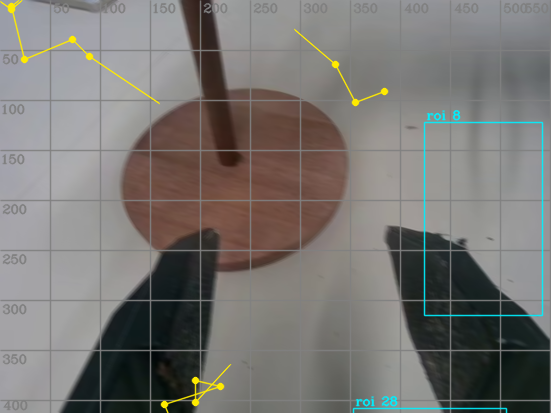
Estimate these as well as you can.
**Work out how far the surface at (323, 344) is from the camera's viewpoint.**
around 6.2 in

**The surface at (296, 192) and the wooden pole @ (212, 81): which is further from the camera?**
the surface at (296, 192)

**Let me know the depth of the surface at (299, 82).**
around 10.8 in

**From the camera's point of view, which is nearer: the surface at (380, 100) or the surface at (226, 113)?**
the surface at (226, 113)

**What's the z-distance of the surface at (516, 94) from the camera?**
around 9.6 in

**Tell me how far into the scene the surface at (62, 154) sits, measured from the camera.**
around 9.8 in

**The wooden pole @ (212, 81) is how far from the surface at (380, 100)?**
around 5.6 in

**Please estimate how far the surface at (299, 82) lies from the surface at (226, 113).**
around 4.5 in

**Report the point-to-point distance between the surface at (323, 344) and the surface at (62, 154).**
around 8.9 in

